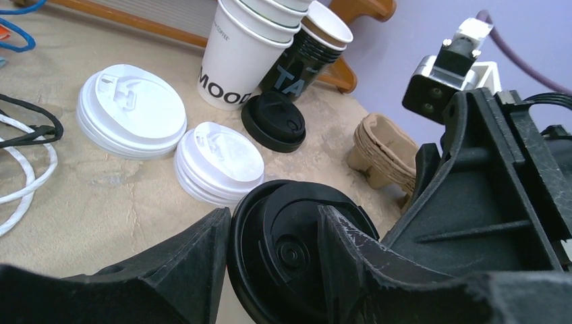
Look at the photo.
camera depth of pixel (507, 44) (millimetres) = 466
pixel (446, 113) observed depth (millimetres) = 173
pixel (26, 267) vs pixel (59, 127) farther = pixel (59, 127)
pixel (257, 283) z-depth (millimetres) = 123
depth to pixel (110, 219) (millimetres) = 213
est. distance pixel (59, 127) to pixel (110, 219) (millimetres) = 76
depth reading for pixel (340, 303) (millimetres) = 99
